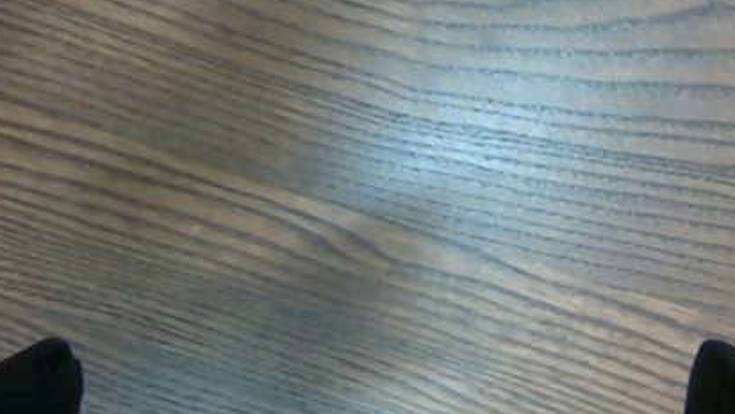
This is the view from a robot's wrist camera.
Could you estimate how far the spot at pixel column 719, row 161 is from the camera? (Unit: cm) 22.8 centimeters.
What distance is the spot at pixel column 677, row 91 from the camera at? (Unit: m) 0.224 meters.
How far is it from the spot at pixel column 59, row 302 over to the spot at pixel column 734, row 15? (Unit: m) 0.283 meters.
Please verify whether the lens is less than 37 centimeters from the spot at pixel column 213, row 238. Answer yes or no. Yes.
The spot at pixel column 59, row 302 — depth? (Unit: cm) 21.9 centimeters.
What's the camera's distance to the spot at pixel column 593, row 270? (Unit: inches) 9.0 inches.
